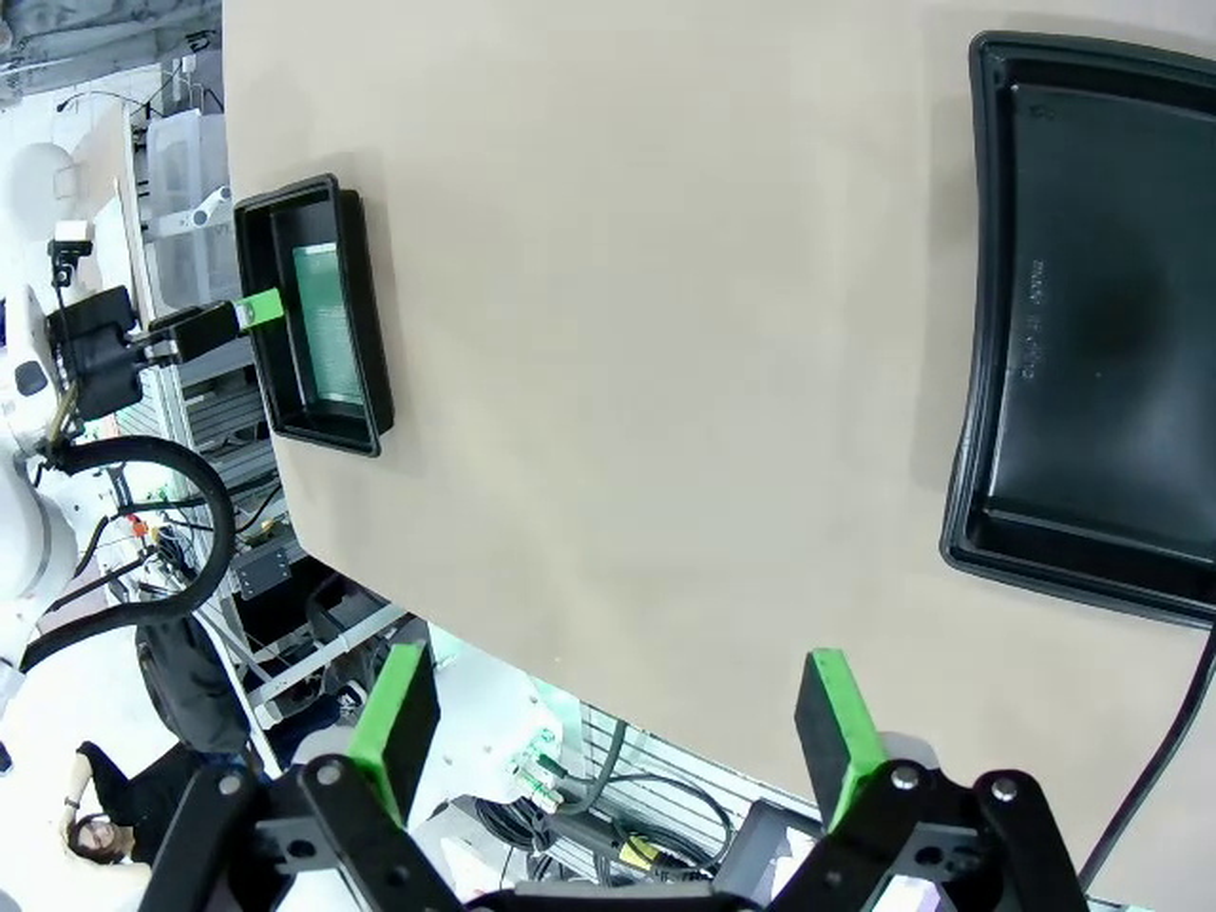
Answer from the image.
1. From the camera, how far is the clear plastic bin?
51.9 in.
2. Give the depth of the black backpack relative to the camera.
55.4 in.
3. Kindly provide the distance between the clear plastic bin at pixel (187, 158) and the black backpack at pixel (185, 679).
50.5 in.
